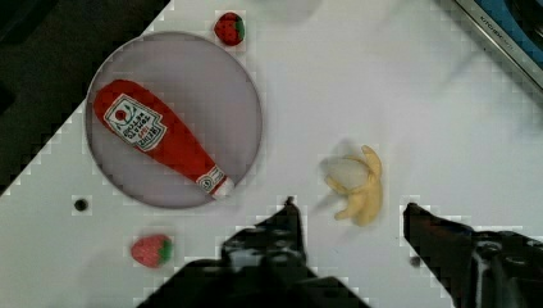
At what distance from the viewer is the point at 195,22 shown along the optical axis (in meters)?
0.59

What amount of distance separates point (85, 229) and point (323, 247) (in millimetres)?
353

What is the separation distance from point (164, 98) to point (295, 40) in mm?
212

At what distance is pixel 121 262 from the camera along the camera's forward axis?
587 millimetres

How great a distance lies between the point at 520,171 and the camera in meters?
0.59

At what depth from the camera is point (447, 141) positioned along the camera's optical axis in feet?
1.93

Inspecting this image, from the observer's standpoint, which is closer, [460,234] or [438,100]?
[460,234]

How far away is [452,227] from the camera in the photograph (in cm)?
14.4

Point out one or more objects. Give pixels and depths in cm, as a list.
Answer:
- banana (357, 186): 58.5 cm

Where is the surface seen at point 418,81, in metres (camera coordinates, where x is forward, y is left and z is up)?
(0.588, -0.207, 0.102)

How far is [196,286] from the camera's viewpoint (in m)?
0.10

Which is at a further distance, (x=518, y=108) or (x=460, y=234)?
(x=518, y=108)

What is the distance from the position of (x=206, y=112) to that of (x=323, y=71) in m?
0.18

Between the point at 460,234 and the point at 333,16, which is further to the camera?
the point at 333,16

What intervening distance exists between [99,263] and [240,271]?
55.4cm

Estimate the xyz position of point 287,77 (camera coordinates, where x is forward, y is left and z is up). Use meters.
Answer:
(0.593, -0.014, 0.109)

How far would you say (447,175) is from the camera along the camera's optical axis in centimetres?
59.0

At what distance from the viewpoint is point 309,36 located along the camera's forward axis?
0.59m
